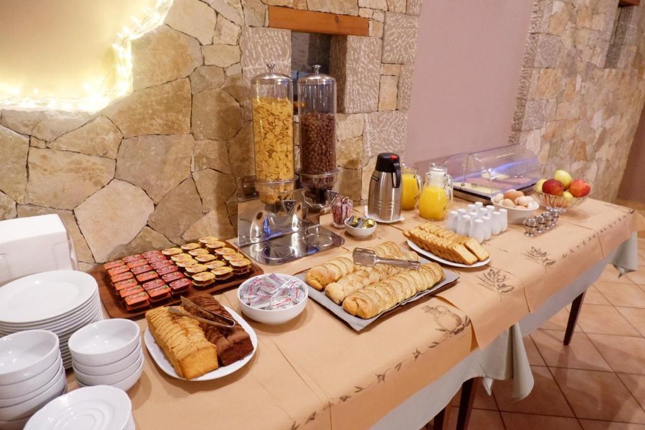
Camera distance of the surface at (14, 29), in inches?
Depth: 45.3 inches.
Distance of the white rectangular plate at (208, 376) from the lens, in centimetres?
Roughly 93.2 centimetres from the viewpoint.
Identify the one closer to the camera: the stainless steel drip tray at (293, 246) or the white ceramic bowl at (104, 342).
The white ceramic bowl is in front.
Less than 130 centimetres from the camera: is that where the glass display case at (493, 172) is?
no
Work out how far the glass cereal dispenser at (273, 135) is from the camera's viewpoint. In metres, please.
Roughly 1.398 metres.
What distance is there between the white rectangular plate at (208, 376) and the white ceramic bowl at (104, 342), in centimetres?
That's roughly 22.6 centimetres.
